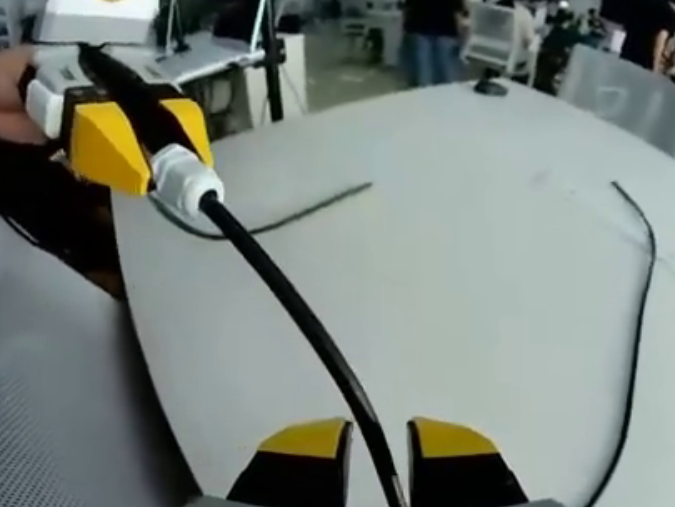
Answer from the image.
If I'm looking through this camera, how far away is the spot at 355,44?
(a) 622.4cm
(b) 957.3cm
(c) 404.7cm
(c) 404.7cm
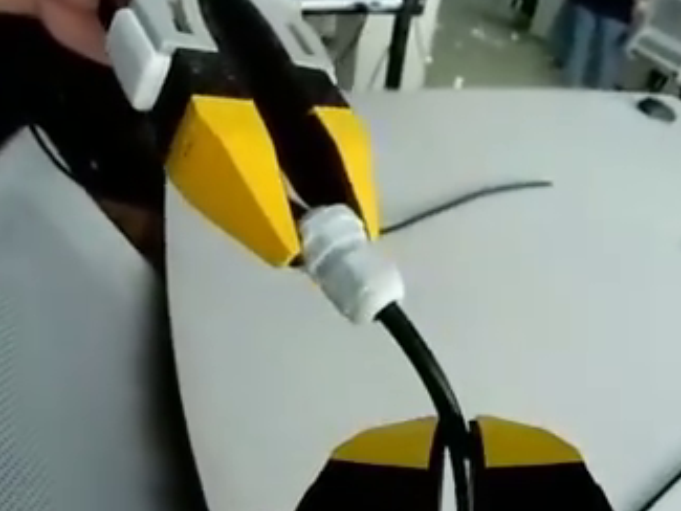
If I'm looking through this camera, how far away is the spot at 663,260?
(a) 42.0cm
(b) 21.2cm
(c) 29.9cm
(a) 42.0cm
